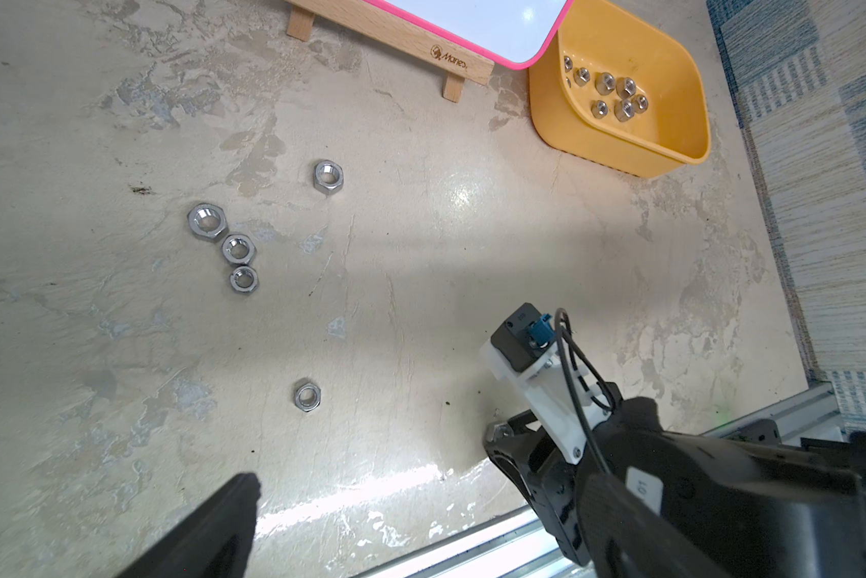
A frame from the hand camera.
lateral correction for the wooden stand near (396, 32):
left
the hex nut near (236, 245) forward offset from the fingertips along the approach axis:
18.7 cm
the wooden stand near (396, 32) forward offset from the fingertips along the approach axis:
28.6 cm
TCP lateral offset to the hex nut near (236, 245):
left 14.4 cm
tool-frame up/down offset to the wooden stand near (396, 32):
up 14.3 cm
